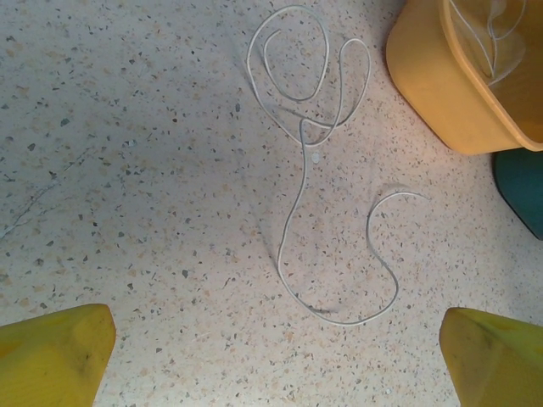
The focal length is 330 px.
From the lens, the teal bin at (517, 167) is about 12 inches away.
The lateral move that lines the hand up with the teal bin at (517, 167) is 9 inches right.
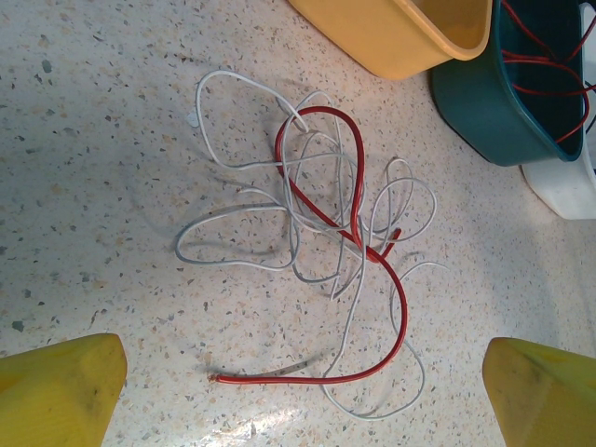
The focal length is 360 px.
From the lens, the teal bin at (512, 128) is about 11 inches away.
The lateral move that lines the hand up with the teal bin at (512, 128) is 7 inches right.
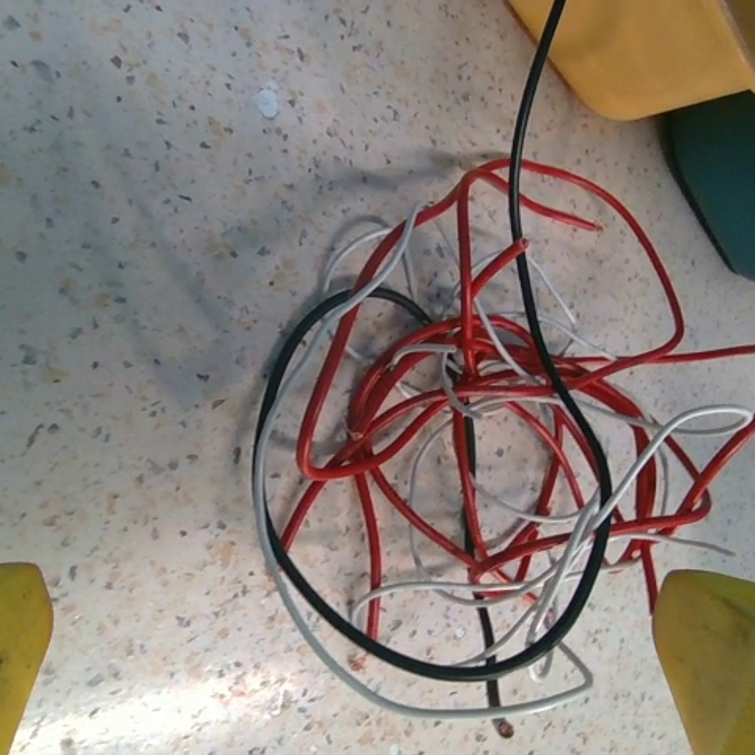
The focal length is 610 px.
From the lens, the yellow bin at (636, 58) is about 8 inches away.
The lateral move that lines the hand up with the yellow bin at (636, 58) is 4 inches right.
